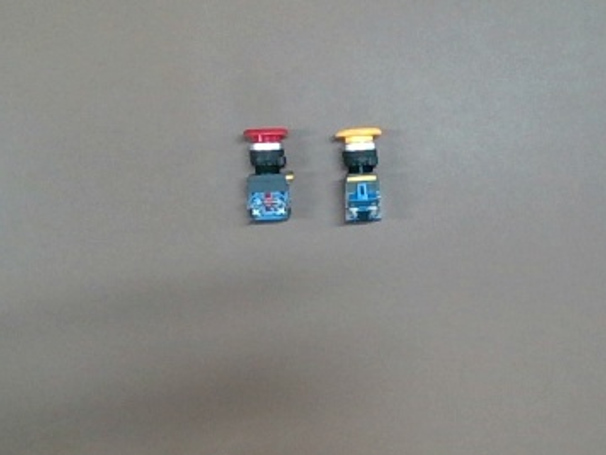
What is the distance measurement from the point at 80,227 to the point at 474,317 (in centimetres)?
36.2

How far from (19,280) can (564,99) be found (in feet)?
1.669

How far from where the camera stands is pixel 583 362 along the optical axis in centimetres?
58.1

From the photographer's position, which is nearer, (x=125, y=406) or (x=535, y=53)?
(x=535, y=53)

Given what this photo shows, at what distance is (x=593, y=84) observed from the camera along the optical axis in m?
0.566

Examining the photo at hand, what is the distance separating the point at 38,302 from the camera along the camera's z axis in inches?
23.86

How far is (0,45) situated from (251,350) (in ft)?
1.126

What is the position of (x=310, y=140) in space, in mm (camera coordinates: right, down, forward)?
(7, -74, 583)

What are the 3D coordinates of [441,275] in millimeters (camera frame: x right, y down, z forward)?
(124, 43, 584)

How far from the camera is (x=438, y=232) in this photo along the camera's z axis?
0.581m

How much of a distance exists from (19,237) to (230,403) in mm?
242

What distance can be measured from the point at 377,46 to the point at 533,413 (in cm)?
35.7

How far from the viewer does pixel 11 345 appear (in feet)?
2.001

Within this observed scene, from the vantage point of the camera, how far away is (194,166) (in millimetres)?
590

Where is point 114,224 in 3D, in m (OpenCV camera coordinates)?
(-0.168, -0.002, 0.598)

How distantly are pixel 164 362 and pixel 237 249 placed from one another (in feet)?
0.411

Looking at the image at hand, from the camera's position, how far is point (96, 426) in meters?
0.610

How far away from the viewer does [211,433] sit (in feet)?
1.986

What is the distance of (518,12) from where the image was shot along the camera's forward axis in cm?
56.6
